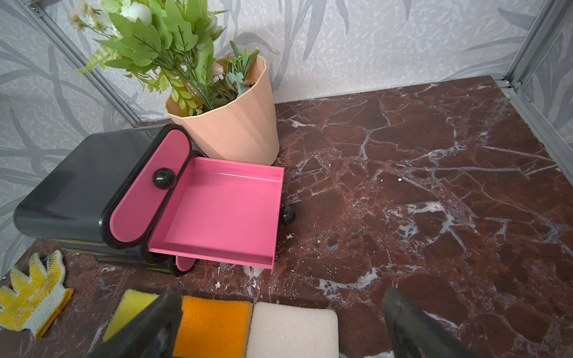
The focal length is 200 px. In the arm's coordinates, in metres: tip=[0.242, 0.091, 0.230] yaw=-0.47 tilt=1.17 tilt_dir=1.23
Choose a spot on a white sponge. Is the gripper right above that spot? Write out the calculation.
White sponge: at (291, 332)
Where the gripper would land: (326, 334)
Error right in the image ≈ -0.043 m
Error up in the image ≈ 0.003 m
Image right, in the arm's axes = (cos(yaw), sin(yaw)) = (cos(-0.47), sin(-0.47)) = (0.892, -0.453)
Image up, in the arm's axes = (-sin(yaw), cos(yaw)) = (0.453, 0.892)
Move = error right * image right + error up * image up = -0.043 * (0.892, -0.453) + 0.003 * (0.453, 0.892) = (-0.037, 0.022) m
New position = tip + move = (0.242, 0.091) + (-0.037, 0.022) = (0.205, 0.113) m
Length of the move = sqrt((-0.037)^2 + 0.022^2) = 0.043 m
Lined up (within 0.02 m)? 0.043 >= 0.02, so no
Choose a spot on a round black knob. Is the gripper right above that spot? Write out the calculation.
Round black knob: at (164, 177)
Where the gripper would land: (326, 334)
Error right in the image ≈ -0.191 m
Error up in the image ≈ 0.162 m
Image right, in the arm's axes = (cos(yaw), sin(yaw)) = (cos(-0.47), sin(-0.47)) = (0.892, -0.453)
Image up, in the arm's axes = (-sin(yaw), cos(yaw)) = (0.453, 0.892)
Move = error right * image right + error up * image up = -0.191 * (0.892, -0.453) + 0.162 * (0.453, 0.892) = (-0.097, 0.231) m
New position = tip + move = (0.242, 0.091) + (-0.097, 0.231) = (0.145, 0.322) m
Length of the move = sqrt((-0.097)^2 + 0.231^2) = 0.251 m
Lined up (within 0.02 m)? 0.251 >= 0.02, so no
